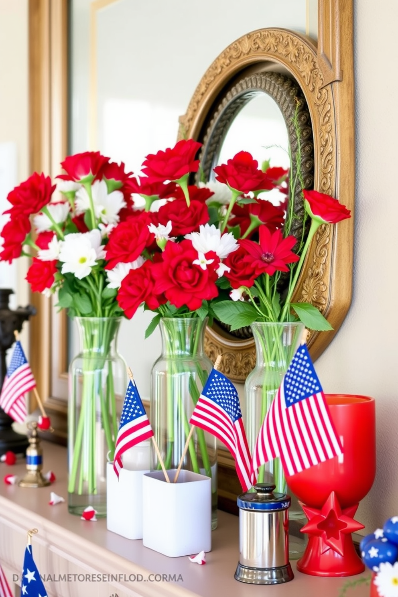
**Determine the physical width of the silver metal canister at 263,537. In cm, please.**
Approximately 4.9cm.

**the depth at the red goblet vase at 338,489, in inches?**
Roughly 42.9in from the viewpoint.

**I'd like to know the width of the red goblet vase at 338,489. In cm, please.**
8.1cm wide.

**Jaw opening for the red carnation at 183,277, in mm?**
About 70mm, judging by the image.

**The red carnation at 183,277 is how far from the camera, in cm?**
Maybe 112.6cm.

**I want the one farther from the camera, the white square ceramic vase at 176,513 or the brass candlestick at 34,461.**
Probably the brass candlestick.

